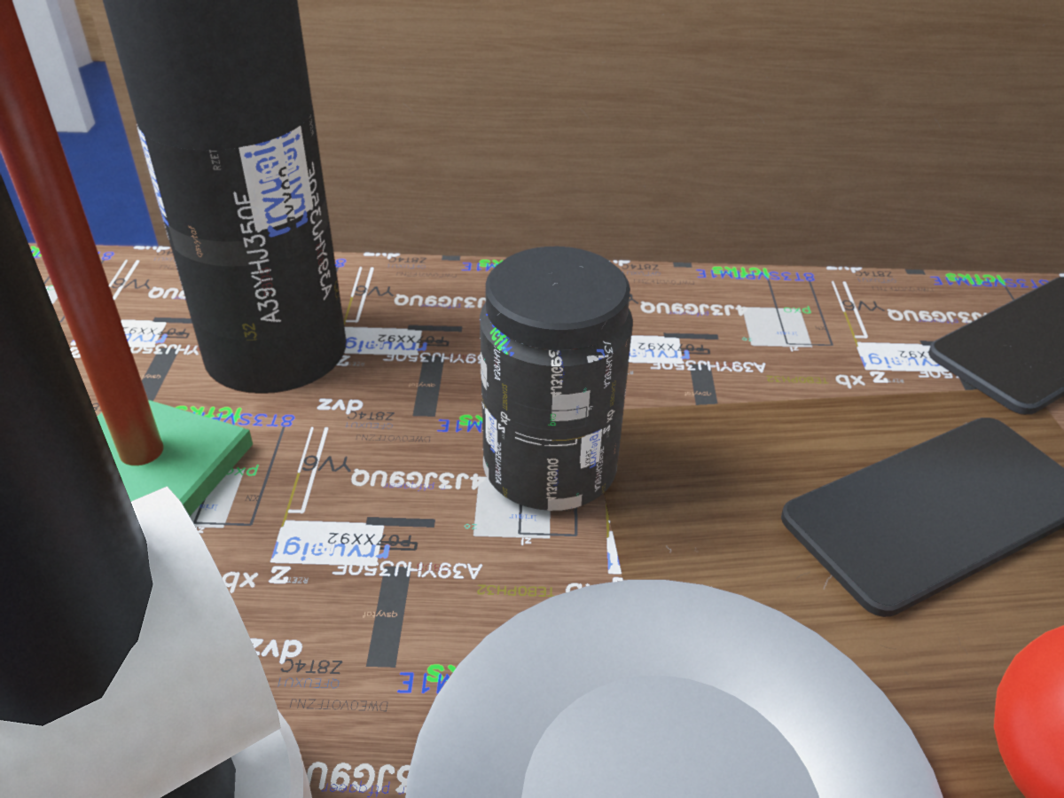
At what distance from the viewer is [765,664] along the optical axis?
1.317ft

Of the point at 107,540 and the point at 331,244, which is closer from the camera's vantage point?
the point at 107,540

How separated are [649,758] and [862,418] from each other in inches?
10.12

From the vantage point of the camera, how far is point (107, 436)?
49.6cm

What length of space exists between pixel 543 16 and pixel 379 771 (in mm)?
647

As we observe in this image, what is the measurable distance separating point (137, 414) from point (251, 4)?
0.667 ft

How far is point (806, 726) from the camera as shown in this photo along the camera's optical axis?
38.3 centimetres

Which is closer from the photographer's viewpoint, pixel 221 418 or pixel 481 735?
pixel 481 735

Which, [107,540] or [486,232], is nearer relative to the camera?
[107,540]

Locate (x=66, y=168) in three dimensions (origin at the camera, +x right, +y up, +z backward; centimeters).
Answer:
(-19.2, 9.5, -38.2)

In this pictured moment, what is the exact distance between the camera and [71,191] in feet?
1.267

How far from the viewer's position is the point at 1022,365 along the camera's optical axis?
566 millimetres

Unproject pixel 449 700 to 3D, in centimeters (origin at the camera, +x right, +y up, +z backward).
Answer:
(-3.4, -12.4, -38.2)

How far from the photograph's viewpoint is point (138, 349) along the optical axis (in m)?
0.576

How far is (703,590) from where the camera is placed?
1.398 feet

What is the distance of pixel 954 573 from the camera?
44.4cm

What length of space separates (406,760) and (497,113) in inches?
24.95

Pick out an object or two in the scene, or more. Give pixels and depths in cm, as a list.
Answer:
- phone [930, 514]: 47.2 cm
